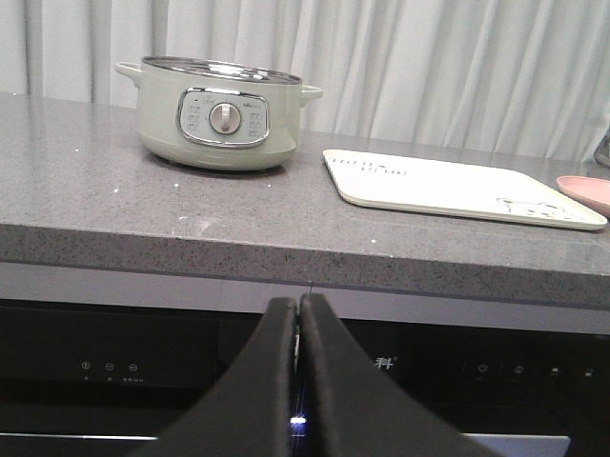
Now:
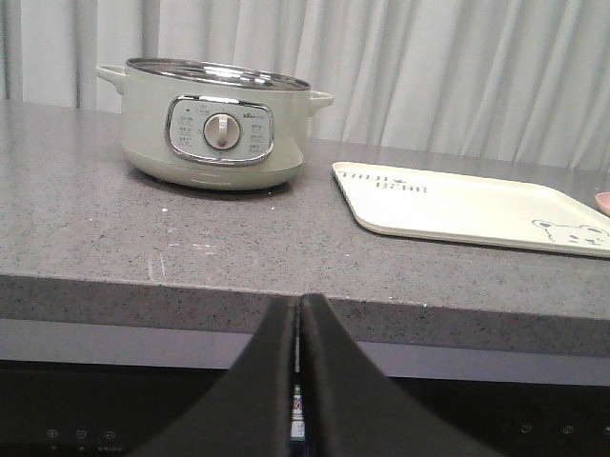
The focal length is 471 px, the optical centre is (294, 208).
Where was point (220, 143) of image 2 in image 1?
[223, 128]
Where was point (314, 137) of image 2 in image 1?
[308, 129]
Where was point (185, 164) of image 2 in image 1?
[193, 146]
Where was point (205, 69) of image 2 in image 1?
[210, 66]
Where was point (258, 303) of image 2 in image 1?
[256, 253]
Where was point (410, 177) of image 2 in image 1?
[393, 163]
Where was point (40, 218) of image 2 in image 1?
[74, 189]
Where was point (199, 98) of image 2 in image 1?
[205, 90]
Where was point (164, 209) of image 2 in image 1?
[176, 185]
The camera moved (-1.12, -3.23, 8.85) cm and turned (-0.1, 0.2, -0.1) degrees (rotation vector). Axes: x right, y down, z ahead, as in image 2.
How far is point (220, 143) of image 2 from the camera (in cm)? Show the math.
Same point in image 1: (223, 128)
Lens distortion: small
Corrected for the turn = (223, 128) rotated by (0.1, -0.2, 0.1) degrees = (221, 127)
Parallax in y = 127 - 143 = -16 px
Pixels from centre = 127 - 208 = -81 px
Depth = (focal length * move down - pixels from centre * move ahead) / parallax = (471 * (-3.23) - (-81) * 8.85) / (-16) = (-1521.33 - (-716.85)) / (-16) = -804.48 / (-16) = 50.3 cm
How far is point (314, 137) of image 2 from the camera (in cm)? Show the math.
Same point in image 1: (308, 129)
Lens distortion: small
Corrected for the turn = (308, 129) rotated by (0.1, -0.2, 0.1) degrees = (306, 128)
Parallax in y = 128 - 137 = -9 px, too small to triangulate
Depth: about 99.1 cm
